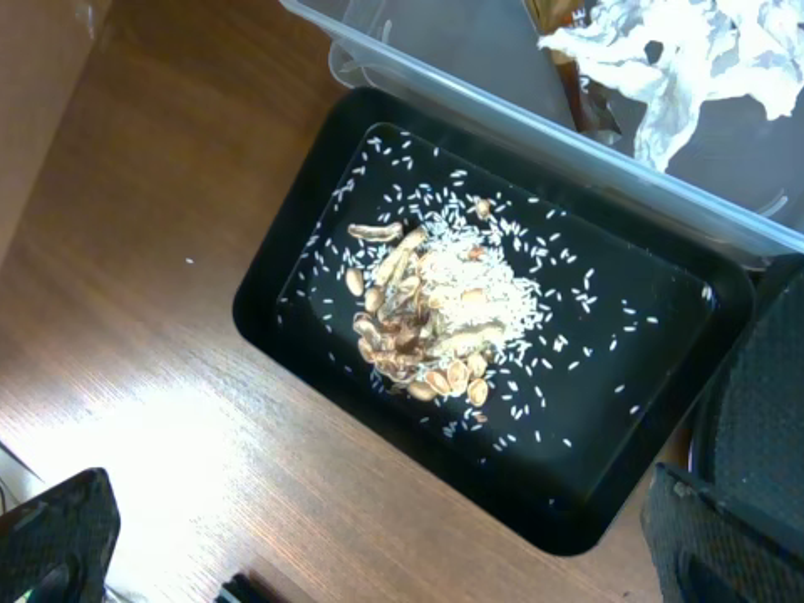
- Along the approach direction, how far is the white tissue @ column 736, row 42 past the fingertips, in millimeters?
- 238 mm
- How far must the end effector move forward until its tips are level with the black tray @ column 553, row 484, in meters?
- 0.185 m
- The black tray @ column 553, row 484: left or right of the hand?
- right
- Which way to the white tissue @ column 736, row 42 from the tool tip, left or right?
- right
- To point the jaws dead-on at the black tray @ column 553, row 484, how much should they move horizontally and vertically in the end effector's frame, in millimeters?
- right 106 mm / down 180 mm
